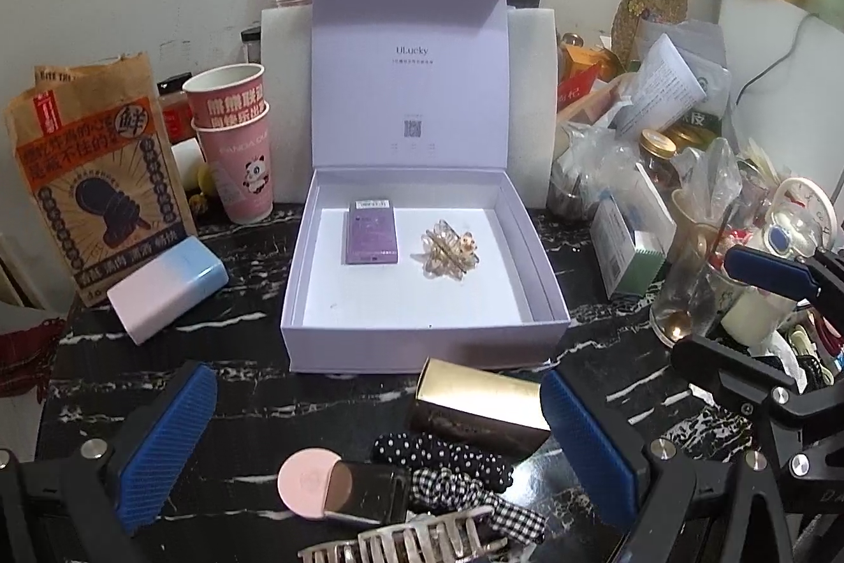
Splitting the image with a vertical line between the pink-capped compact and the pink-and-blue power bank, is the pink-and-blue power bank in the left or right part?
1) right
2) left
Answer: 2)
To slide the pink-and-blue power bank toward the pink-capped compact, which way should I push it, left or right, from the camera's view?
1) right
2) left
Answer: 1)
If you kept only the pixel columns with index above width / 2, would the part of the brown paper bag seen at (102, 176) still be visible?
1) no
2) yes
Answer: 1)
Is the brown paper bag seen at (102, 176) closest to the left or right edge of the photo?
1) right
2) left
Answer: 2)
